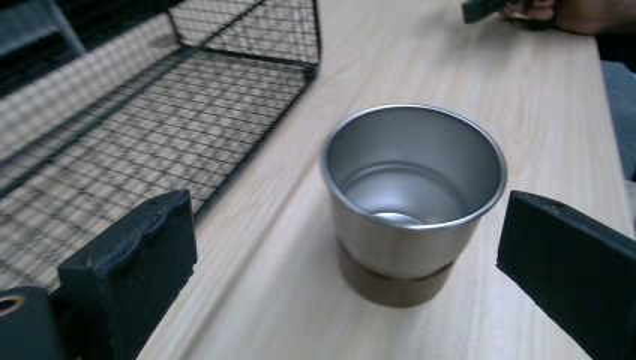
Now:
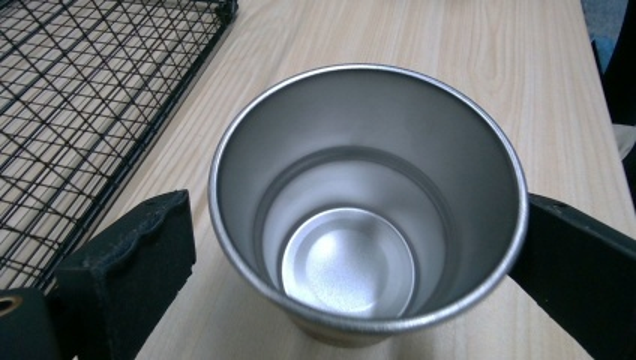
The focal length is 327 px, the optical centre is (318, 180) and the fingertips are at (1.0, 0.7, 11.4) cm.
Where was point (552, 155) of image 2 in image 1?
[566, 191]
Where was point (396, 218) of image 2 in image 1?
[428, 221]
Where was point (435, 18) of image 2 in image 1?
[474, 85]
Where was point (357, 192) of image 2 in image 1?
[403, 195]
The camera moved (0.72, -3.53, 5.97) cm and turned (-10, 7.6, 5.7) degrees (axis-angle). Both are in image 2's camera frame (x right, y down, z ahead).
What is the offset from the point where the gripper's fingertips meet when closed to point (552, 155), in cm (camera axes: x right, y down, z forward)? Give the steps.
Same point in image 1: (566, 191)
Lens distortion: small
With the camera's turn undone = (566, 191) rotated by (10, -7.6, -5.7) degrees = (504, 114)
Shift in x = 504 - 552 = -48 px
Pixels from centre = 504 - 318 = 186 px
Depth = (focal length * move right - pixels from centre * move ahead) / shift = (327 * 0.72 - 186 * 5.97) / (-48) = (235.44 - 1110.42) / (-48) = -874.98 / (-48) = 18.2 cm
Right of the camera ~ 13.2 cm
Down from the camera ~ -1.4 cm
Offset = (right, down, depth) - fingertips = (13.2, -1.4, 18.2) - (1.0, 0.7, 11.4) = (12.2, -2.1, 6.8) cm
If I closed now, would that point be between the fingertips? no
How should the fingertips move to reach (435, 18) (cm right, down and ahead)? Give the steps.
Same point in image 1: (474, 85)
Lens distortion: small
With the camera's turn undone = (474, 85) rotated by (10, -7.6, -5.7) degrees = (420, 12)
Shift in x = 420 - 435 = -15 px
Pixels from centre = 420 - 318 = 102 px
Depth = (focal length * move right - pixels from centre * move ahead) / shift = (327 * 0.72 - 102 * 5.97) / (-15) = (235.44 - 608.94) / (-15) = -373.5 / (-15) = 24.9 cm
Right of the camera = (x - centre x) * depth / focal length = (435 - 318) * 24.9 / 327 = 8.9 cm
Down from the camera = (y - centre y) * depth / focal length = (18 - 180) * 24.9 / 327 = -12.3 cm
Offset = (right, down, depth) - fingertips = (8.9, -12.3, 24.9) - (1.0, 0.7, 11.4) = (7.9, -13.0, 13.5) cm
If I closed now, would that point be between the fingertips? no
